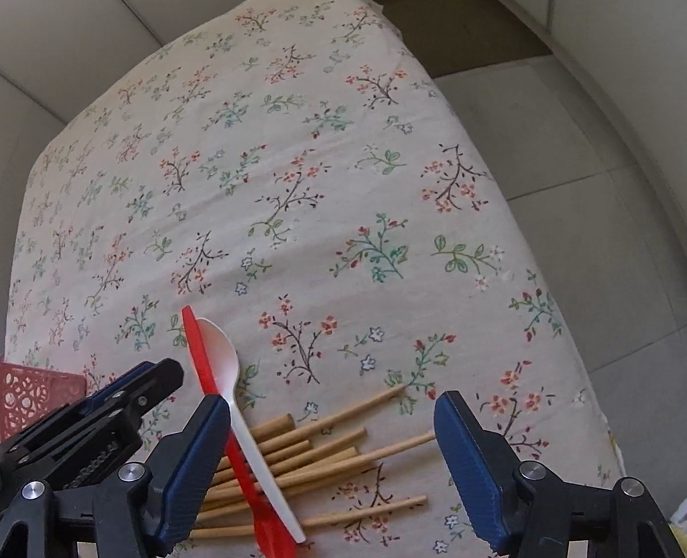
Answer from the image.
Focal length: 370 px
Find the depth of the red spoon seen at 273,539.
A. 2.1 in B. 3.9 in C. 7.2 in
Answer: C
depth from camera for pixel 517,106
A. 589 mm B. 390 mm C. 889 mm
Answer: A
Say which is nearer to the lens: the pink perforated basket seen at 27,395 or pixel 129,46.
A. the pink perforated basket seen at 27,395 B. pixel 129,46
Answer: A
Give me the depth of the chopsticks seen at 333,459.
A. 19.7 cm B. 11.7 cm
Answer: A
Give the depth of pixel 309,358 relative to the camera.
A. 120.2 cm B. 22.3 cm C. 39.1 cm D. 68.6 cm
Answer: B
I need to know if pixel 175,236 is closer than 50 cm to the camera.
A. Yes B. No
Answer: A
